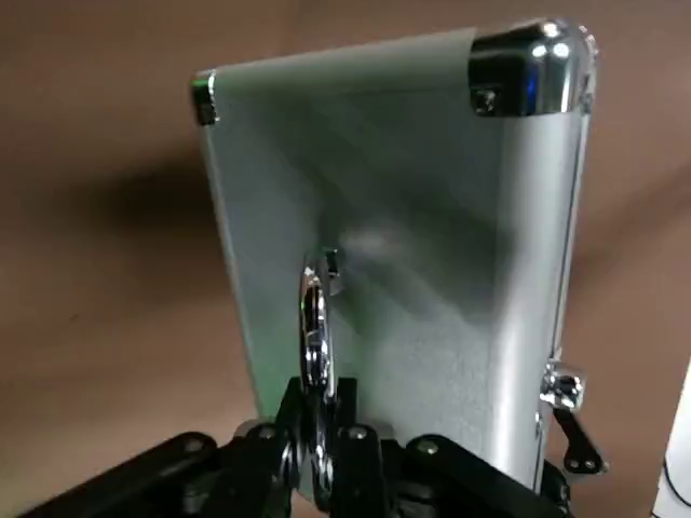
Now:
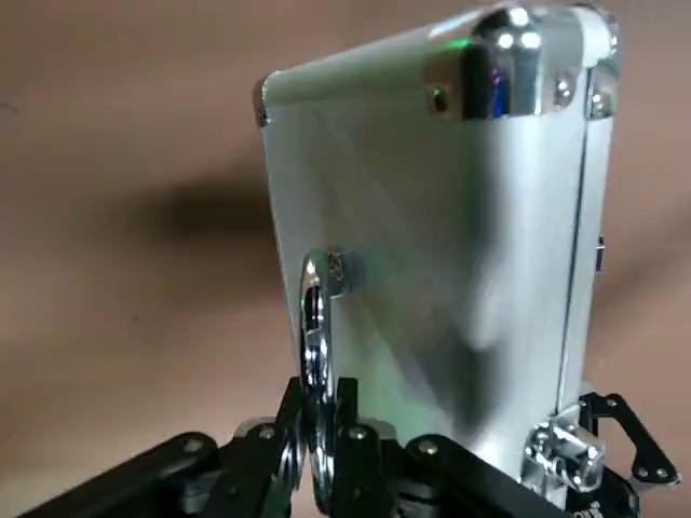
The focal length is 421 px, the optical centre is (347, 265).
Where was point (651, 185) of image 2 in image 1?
[595, 181]
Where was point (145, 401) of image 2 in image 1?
[88, 401]
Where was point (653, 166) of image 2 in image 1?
[597, 164]
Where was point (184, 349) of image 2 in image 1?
[127, 347]
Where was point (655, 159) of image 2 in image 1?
[599, 156]
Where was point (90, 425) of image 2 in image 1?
[28, 428]
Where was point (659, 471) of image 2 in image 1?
[587, 462]
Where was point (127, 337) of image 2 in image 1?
[66, 336]
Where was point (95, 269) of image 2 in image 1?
[26, 266]
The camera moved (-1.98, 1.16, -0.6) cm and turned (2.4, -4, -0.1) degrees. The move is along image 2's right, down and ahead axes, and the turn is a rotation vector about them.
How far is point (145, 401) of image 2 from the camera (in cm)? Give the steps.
In image 1: (88, 401)
Lens distortion: small
With the camera's turn undone = (88, 401) rotated by (-2.4, 4, 0.1) degrees = (123, 415)
Disparity in x = 123 - 145 = -22 px
Pixels from centre = 123 - 347 = -224 px
Depth = (focal length × move right - pixels from centre × move ahead) / disparity = (421 × (-1.98) - (-224) × (-0.6)) / (-22) = (-833.58 - 134.4) / (-22) = -967.98 / (-22) = 44.0 cm
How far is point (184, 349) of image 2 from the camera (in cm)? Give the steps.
In image 1: (127, 347)
Lens distortion: small
With the camera's turn undone = (127, 347) rotated by (-2.4, 4, 0.1) degrees = (161, 362)
Disparity in x = 161 - 184 = -23 px
Pixels from centre = 161 - 347 = -186 px
Depth = (focal length × move right - pixels from centre × move ahead) / disparity = (421 × (-1.98) - (-186) × (-0.6)) / (-23) = (-833.58 - 111.6) / (-23) = -945.18 / (-23) = 41.1 cm
